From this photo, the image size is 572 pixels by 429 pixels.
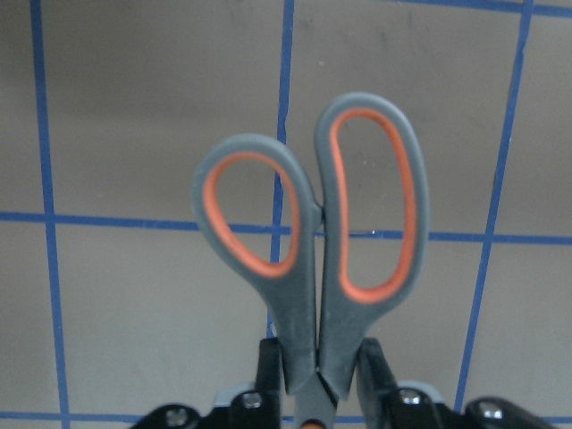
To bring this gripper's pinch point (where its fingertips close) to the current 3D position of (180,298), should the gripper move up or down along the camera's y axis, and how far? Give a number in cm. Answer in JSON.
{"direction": "down", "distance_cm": 3.3}

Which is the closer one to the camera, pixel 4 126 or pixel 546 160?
pixel 4 126

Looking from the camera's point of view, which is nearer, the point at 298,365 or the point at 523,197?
the point at 298,365

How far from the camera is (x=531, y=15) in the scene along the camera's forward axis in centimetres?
41.4

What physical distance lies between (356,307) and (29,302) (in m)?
0.441

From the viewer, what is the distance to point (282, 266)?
140 millimetres

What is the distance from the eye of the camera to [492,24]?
16.30 inches

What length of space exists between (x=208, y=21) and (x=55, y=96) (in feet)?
0.547

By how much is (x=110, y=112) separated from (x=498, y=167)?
1.340ft

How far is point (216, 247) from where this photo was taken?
14.4 cm

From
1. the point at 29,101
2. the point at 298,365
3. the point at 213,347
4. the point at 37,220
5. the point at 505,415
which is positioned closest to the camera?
the point at 505,415

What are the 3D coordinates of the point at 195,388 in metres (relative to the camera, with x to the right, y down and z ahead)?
(-0.107, 0.202, 0.486)

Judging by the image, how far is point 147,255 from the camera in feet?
1.465

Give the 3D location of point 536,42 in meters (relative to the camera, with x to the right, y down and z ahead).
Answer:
(0.254, -0.177, 0.420)

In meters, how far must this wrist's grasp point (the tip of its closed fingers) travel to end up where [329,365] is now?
0.016

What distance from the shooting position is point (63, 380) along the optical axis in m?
0.475

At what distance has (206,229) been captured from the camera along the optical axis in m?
0.144

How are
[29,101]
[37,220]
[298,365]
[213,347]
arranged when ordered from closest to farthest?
[298,365]
[29,101]
[37,220]
[213,347]

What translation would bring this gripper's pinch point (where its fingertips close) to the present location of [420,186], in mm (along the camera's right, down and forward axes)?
(100, -83, 189)

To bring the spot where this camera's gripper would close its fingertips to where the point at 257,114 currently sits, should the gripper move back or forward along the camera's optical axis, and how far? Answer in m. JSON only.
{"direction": "forward", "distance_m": 0.260}

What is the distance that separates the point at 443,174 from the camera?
446 millimetres

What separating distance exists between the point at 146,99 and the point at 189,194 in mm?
103

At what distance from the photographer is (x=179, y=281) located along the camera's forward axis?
45.5 centimetres

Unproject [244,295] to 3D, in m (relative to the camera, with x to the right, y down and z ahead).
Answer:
(-0.047, 0.089, 0.463)

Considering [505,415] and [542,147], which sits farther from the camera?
[542,147]

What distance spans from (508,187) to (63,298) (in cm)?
50.2

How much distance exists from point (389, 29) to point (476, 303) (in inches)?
12.52
